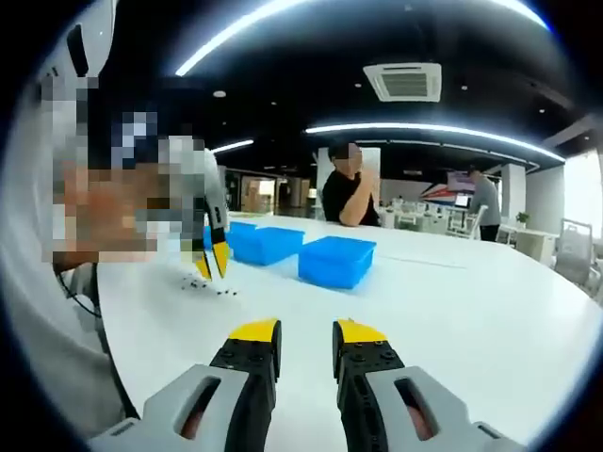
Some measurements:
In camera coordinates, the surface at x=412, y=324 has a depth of 20.7 cm.
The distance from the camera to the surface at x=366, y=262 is 36.4 cm.
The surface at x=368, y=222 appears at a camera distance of 113.6 cm.
